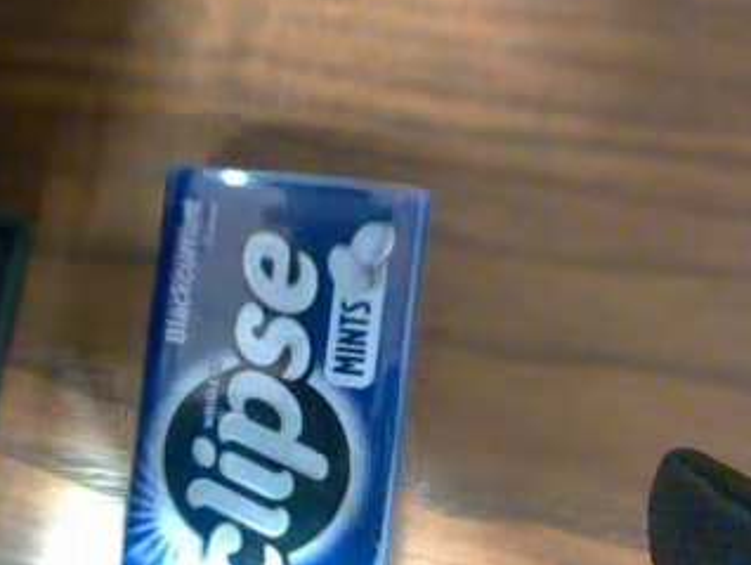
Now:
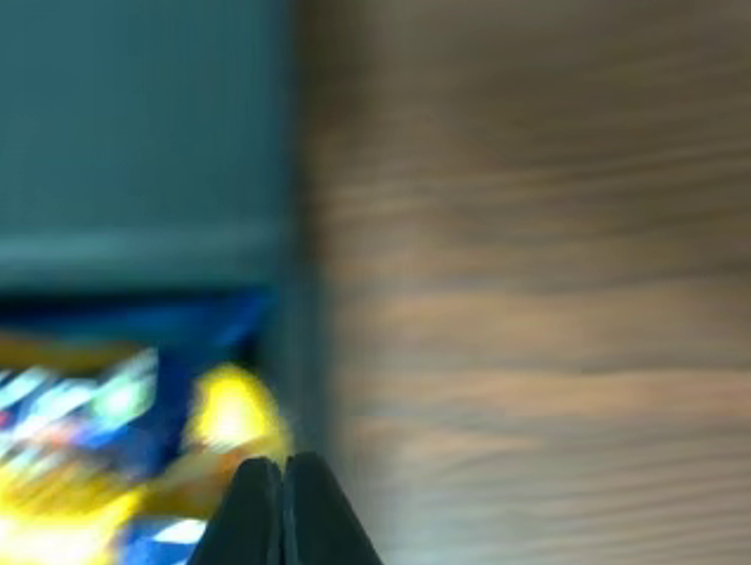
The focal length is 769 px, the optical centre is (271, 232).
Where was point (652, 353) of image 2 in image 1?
[557, 495]
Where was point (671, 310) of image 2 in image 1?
[614, 427]
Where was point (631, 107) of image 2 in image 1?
[657, 31]
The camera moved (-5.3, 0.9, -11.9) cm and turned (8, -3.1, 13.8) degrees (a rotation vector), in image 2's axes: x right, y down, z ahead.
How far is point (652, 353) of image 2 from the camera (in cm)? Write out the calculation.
Match in image 1: (557, 495)
Lens distortion: small
Corrected for the turn = (557, 495) rotated by (-8, 3.1, -13.8) degrees = (695, 540)
Disparity in y = 540 - 353 = 187 px
Pixels from centre = 540 - 232 = 308 px
Depth = (focal length × move down - pixels from centre × move ahead) / disparity = (769 × 0.9 - 308 × (-11.9)) / 187 = (692.1 - (-3665.2)) / 187 = 4357.3 / 187 = 23.3 cm
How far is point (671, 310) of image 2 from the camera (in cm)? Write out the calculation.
Match in image 1: (614, 427)
Lens distortion: small
Corrected for the turn = (614, 427) rotated by (-8, 3.1, -13.8) degrees = (733, 452)
Disparity in y = 452 - 310 = 142 px
Pixels from centre = 452 - 232 = 220 px
Depth = (focal length × move down - pixels from centre × move ahead) / disparity = (769 × 0.9 - 220 × (-11.9)) / 142 = (692.1 - (-2618)) / 142 = 3310.1 / 142 = 23.3 cm
